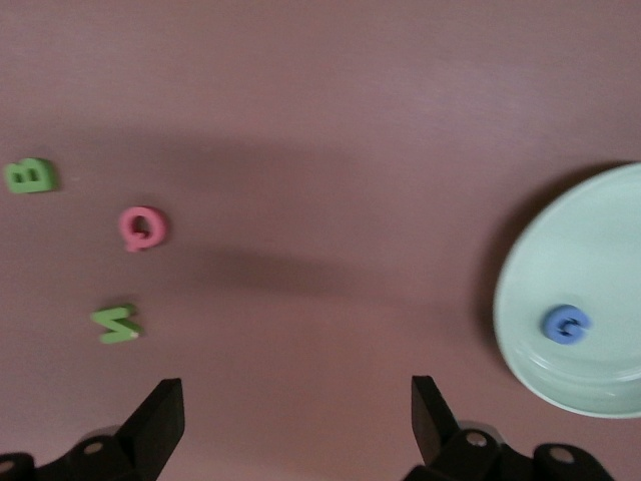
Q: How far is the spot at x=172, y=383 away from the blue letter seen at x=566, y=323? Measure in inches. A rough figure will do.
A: 11 in
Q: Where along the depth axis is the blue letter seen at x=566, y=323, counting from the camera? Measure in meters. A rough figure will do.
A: 0.30 m
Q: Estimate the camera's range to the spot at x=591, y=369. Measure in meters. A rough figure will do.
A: 0.31 m
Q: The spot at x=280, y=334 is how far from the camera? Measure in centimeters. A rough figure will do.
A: 32 cm
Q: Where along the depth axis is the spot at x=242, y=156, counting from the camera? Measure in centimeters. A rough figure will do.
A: 28 cm
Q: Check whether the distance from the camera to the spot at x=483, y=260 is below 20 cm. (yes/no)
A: no
